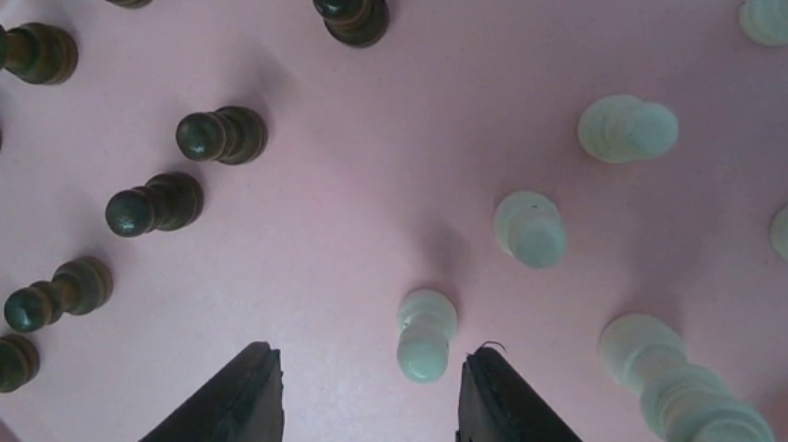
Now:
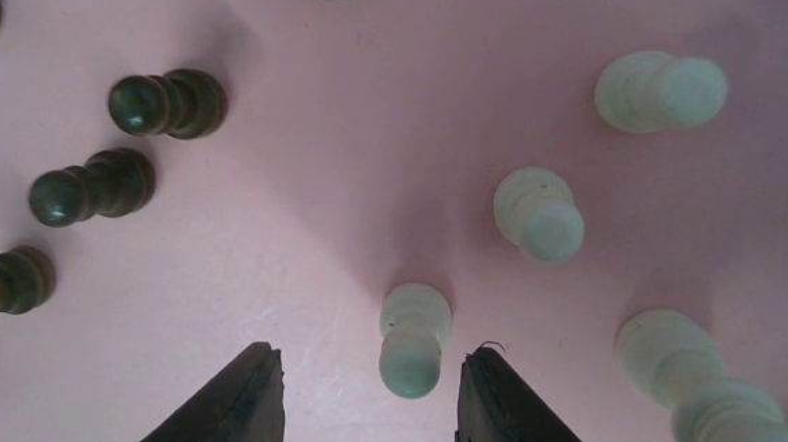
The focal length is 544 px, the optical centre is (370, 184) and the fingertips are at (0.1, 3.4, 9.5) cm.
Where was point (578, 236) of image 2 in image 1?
[562, 248]
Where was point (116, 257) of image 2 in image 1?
[167, 266]
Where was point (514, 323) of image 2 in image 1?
[512, 325]
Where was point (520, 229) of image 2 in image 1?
[515, 242]
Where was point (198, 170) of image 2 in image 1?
[240, 191]
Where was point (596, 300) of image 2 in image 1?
[581, 304]
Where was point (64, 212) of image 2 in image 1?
[134, 224]
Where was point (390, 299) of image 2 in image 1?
[406, 302]
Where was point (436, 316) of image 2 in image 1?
[445, 317]
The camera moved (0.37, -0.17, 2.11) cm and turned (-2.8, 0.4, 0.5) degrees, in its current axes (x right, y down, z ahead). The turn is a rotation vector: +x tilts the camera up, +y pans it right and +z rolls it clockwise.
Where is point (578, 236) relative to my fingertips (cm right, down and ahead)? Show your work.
Same point in image 1: (562, 248)
Lens distortion: small
With the camera's turn undone = (562, 248) rotated by (2.8, -0.4, -0.5) degrees = (557, 219)
Shift in x = 557 - 578 = -21 px
Pixels from centre = 557 - 370 = 187 px
Depth = (focal length · move right - pixels from centre · move ahead) / shift = (544 · 0.37 - 187 · 2.11) / (-21) = (201.28 - 394.57) / (-21) = -193.29 / (-21) = 9.2 cm
Right of the camera = (x - centre x) · depth / focal length = (578 - 370) · 9.2 / 544 = 3.5 cm
Down from the camera = (y - centre y) · depth / focal length = (236 - 184) · 9.2 / 544 = 0.9 cm
From the fingertips = (right, down, depth) - fingertips = (3.5, 0.9, 9.2) - (0.1, 3.4, 9.5) = (3.4, -2.5, -0.3) cm
Would the fingertips close on that exact spot? no
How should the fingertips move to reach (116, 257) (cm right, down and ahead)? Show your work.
Same point in image 1: (167, 266)
Lens distortion: small
With the camera's turn undone = (167, 266) rotated by (2.8, -0.4, -0.5) degrees = (165, 241)
Shift in x = 165 - 116 = 49 px
Pixels from centre = 165 - 370 = -205 px
Depth = (focal length · move right - pixels from centre · move ahead) / shift = (544 · 0.37 - (-205) · 2.11) / 49 = (201.28 - (-432.55)) / 49 = 633.83 / 49 = 12.9 cm
Right of the camera = (x - centre x) · depth / focal length = (116 - 370) · 12.9 / 544 = -6.0 cm
Down from the camera = (y - centre y) · depth / focal length = (257 - 184) · 12.9 / 544 = 1.7 cm
From the fingertips = (right, down, depth) - fingertips = (-6.0, 1.7, 12.9) - (0.1, 3.4, 9.5) = (-6.1, -1.7, 3.4) cm
Would the fingertips close on that exact spot? no
